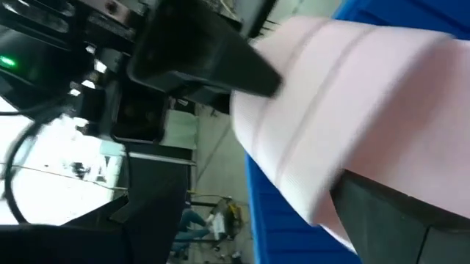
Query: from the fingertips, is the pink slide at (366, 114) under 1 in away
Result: No.
